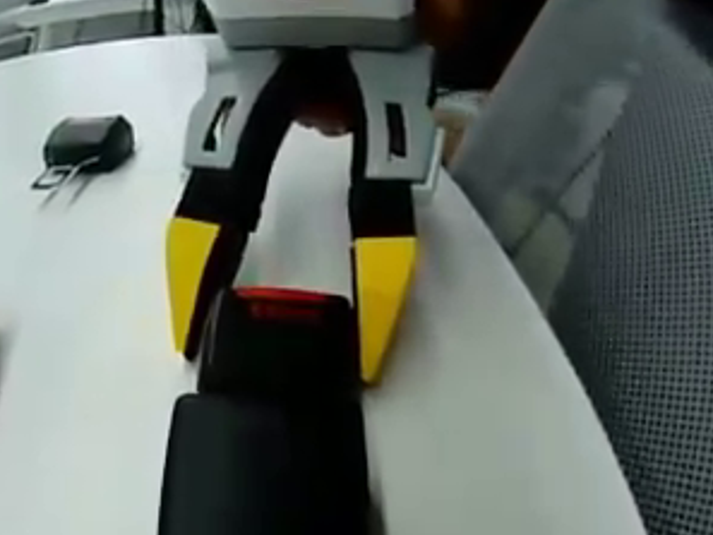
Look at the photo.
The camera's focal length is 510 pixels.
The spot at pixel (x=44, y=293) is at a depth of 194mm.
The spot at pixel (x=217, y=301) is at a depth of 165mm.
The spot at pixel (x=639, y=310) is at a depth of 203mm.
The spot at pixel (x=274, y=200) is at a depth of 280mm.
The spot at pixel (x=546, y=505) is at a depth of 154mm.
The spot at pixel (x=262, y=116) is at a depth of 199mm.
